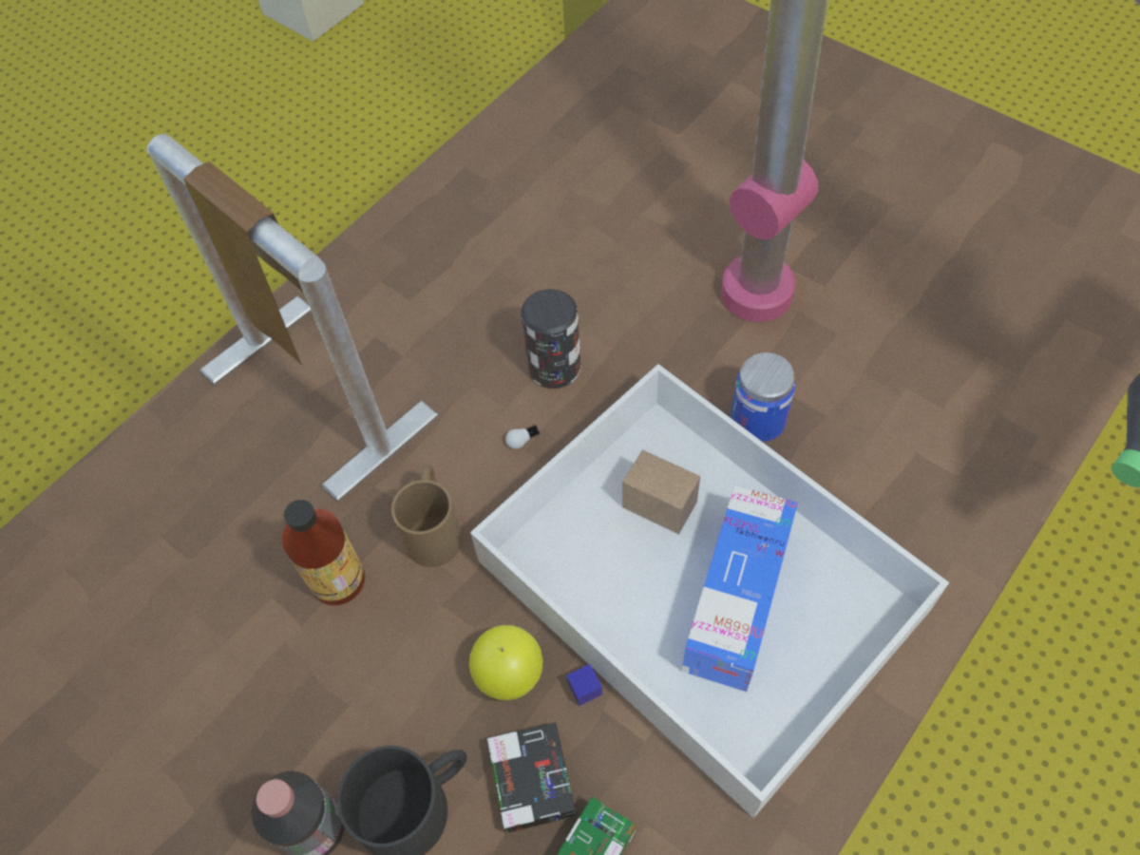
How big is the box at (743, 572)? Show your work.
True size ~ 20.7 cm
Edge pixels: (713, 681), (765, 493)
Size in pixels = sqrt((765 - 713)**2 + (681 - 493)**2) = 195 px
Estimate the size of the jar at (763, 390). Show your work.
True size ~ 9.8 cm
Edge pixels: (753, 434), (773, 354)
Size in pixels = sqrt((773 - 753)**2 + (434 - 354)**2) = 82 px
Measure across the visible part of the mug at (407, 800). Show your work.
True size ~ 10.3 cm
Edge pixels: (337, 797), (446, 803)
Size in pixels = sqrt((446 - 337)**2 + (803 - 797)**2) = 109 px
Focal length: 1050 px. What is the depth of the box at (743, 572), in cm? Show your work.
Distance = focal length * true size / size in pixels = 1050 * 20.7 / 195 = 111.5 cm
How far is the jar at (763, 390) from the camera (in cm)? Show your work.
Distance = focal length * true size / size in pixels = 1050 * 9.8 / 82 = 125.5 cm
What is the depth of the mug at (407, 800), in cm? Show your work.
Distance = focal length * true size / size in pixels = 1050 * 10.3 / 109 = 99.2 cm
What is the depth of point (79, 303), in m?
2.226
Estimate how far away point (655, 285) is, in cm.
139.0
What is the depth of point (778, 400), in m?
1.183
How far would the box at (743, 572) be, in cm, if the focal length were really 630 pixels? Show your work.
Distance = focal length * true size / size in pixels = 630 * 20.7 / 195 = 66.9 cm
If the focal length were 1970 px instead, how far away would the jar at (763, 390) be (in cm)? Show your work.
Distance = focal length * true size / size in pixels = 1970 * 9.8 / 82 = 235.4 cm
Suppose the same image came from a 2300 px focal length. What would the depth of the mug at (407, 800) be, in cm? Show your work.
Distance = focal length * true size / size in pixels = 2300 * 10.3 / 109 = 217.3 cm
